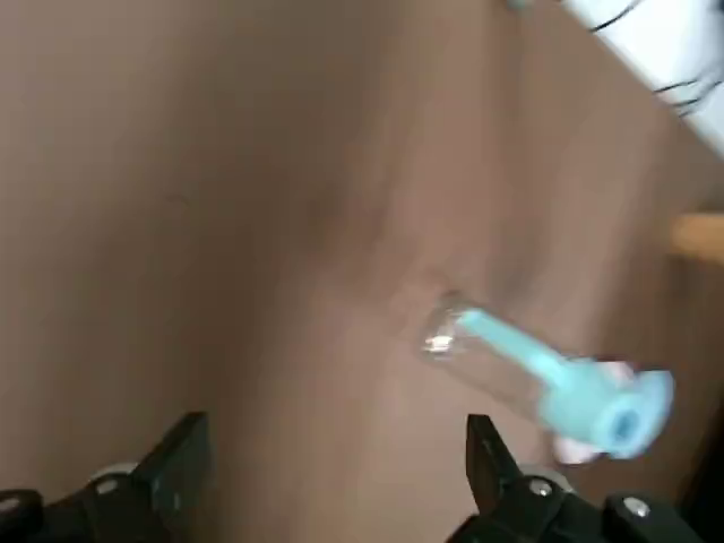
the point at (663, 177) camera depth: 61.5 cm.
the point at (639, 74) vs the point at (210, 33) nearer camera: The point at (210, 33).
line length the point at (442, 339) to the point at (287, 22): 33.3 cm.
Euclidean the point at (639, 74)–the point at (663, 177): 16.3 cm.
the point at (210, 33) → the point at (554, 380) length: 36.8 cm.
